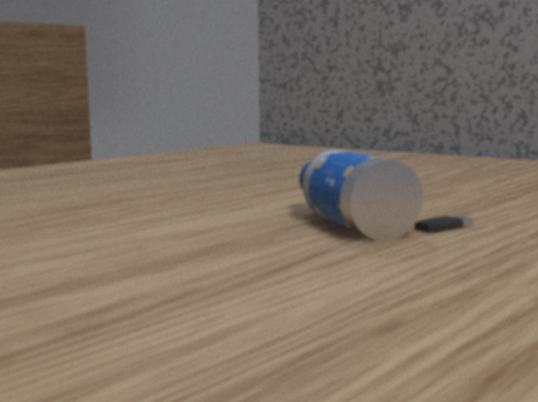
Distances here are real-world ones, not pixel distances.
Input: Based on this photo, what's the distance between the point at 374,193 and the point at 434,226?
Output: 0.055 m
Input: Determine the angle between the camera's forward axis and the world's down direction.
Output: 80°
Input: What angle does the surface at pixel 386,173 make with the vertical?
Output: 0°
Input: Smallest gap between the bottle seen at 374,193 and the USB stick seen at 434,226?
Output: 0.011 m
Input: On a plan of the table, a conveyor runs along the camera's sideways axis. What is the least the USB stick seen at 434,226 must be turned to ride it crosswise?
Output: 56°
